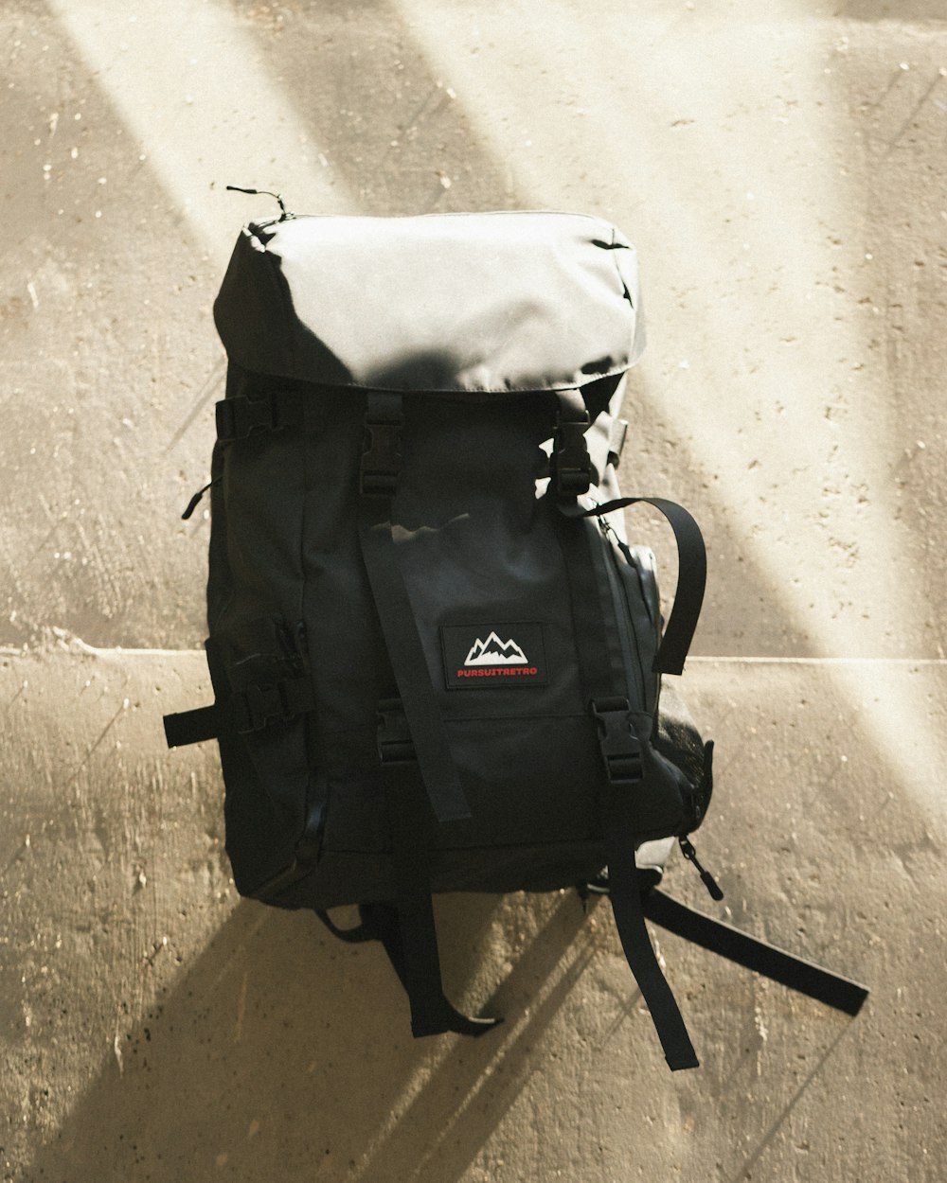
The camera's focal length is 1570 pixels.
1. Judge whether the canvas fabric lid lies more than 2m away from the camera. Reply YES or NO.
NO
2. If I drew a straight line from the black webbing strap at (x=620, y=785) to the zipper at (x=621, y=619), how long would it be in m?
Straight line: 0.124m.
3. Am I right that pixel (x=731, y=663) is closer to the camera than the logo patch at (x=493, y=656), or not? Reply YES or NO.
NO
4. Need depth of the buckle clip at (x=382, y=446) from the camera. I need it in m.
Depth: 1.106m.
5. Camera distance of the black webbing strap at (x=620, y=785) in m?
Somewhere near 1.093m.
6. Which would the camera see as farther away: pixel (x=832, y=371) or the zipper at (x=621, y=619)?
The farther one is pixel (x=832, y=371).
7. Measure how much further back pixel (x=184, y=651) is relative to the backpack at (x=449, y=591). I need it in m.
0.279m behind.
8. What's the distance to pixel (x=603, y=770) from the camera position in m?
It's roughly 1.101m from the lens.
